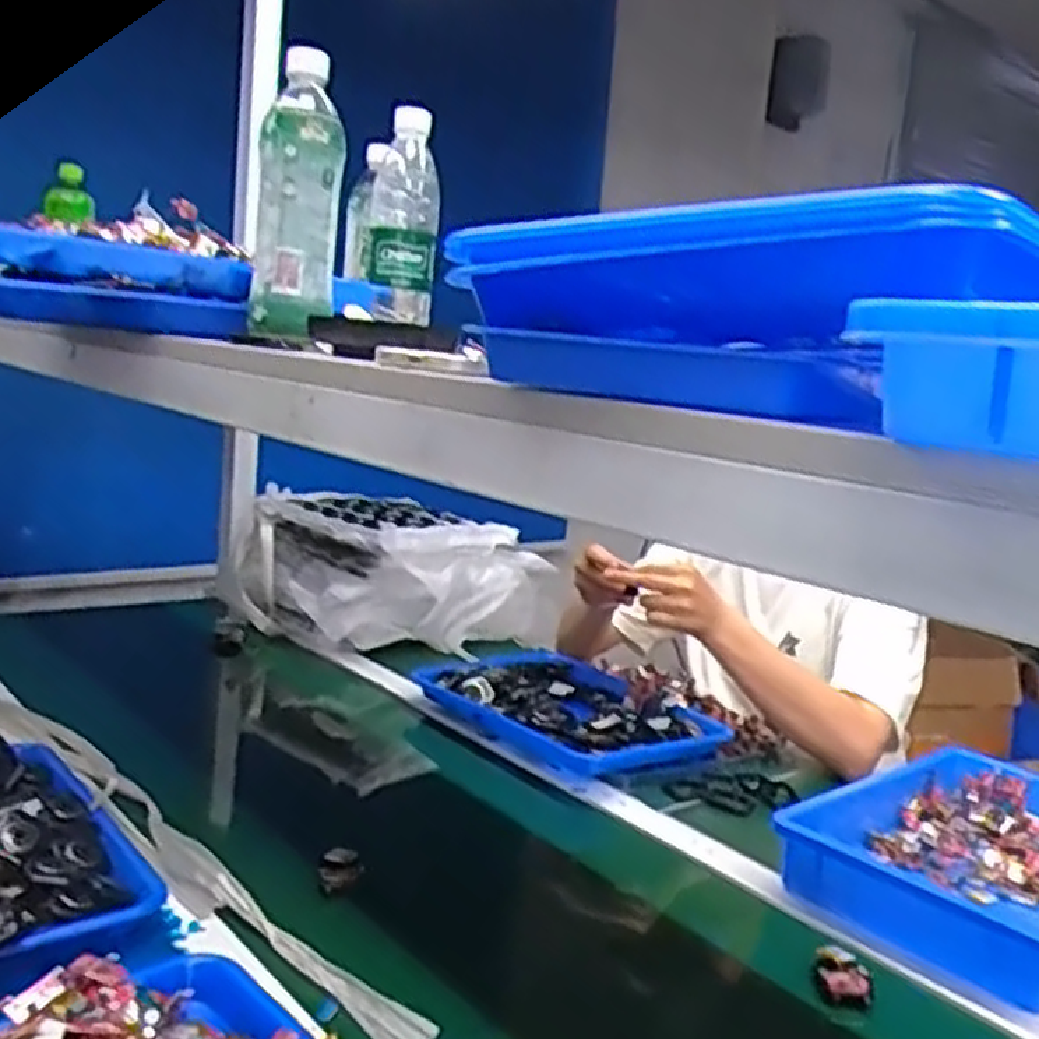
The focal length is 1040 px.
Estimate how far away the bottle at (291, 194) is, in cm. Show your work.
Opposite edges: (313, 46), (287, 340)
Actual size: about 22.5 cm
Size in pixels = sqrt((313 - 287)^2 + (340 - 46)^2) = 295 px
Distance = focal length * actual size / size in pixels = 1040 * 22.5 / 295 = 79.3 cm
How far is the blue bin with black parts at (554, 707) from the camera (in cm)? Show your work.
Opposite edges: (428, 670), (705, 760)
Actual size: about 33.5 cm
Size in pixels = sqrt((705 - 428)^2 + (760 - 670)^2) = 291 px
Distance = focal length * actual size / size in pixels = 1040 * 33.5 / 291 = 119.7 cm
